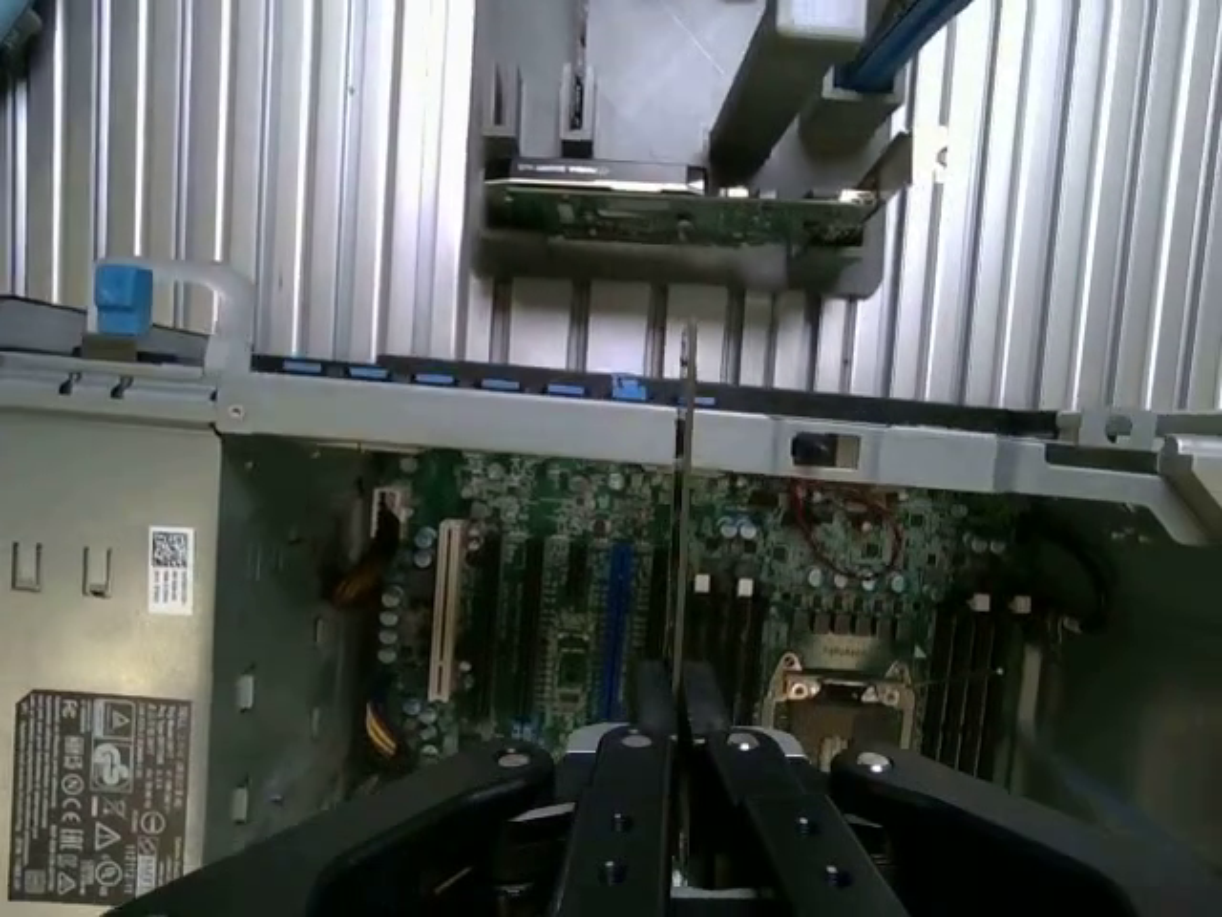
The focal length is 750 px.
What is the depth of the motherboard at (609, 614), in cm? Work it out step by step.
Physical size ≈ 28.3 cm
Edge pixels: (374, 608), (944, 623)
Apparent size = √((944 − 374)² + (623 − 608)²) = 570 px
Distance from the camera = focal length × physical size / apparent size = 750 × 28.3 / 570 = 37.2 cm
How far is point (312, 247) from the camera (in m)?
0.372
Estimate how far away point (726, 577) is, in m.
0.367
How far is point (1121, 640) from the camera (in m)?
0.316
